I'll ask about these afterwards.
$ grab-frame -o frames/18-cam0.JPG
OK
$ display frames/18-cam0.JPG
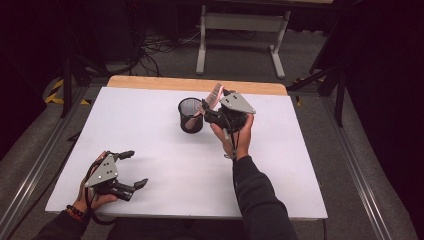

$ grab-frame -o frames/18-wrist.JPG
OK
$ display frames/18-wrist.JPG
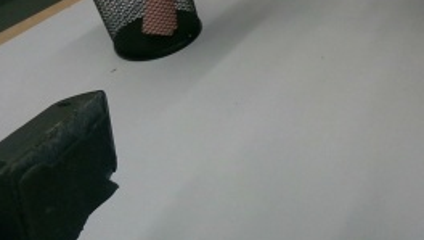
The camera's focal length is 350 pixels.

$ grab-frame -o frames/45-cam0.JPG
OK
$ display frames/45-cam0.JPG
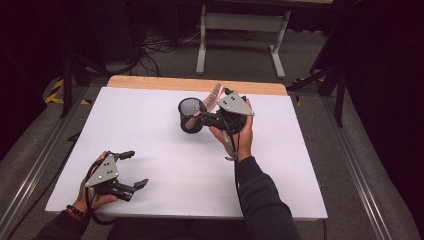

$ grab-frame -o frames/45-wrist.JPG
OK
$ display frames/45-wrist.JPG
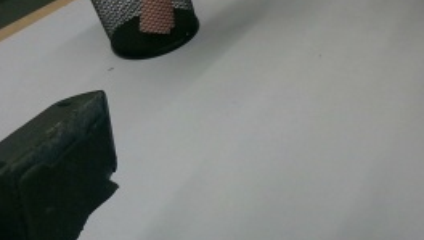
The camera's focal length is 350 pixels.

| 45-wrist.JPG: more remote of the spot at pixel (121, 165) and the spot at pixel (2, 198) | The spot at pixel (121, 165). |
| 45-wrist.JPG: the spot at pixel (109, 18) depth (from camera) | 11.6 inches. |
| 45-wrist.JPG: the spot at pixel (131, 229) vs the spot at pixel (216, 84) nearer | The spot at pixel (131, 229). |
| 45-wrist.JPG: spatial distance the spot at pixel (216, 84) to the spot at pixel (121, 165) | 3.4 inches. |
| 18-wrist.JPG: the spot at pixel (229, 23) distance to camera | 13.0 inches. |
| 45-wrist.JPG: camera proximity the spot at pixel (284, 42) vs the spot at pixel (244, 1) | The spot at pixel (284, 42). |
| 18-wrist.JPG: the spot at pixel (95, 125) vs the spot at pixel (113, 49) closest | The spot at pixel (95, 125). |
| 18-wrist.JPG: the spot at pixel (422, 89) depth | 8.0 inches. |
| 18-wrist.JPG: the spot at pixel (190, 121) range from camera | 9.2 inches. |
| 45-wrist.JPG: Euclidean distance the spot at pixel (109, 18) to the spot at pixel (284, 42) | 5.7 inches. |
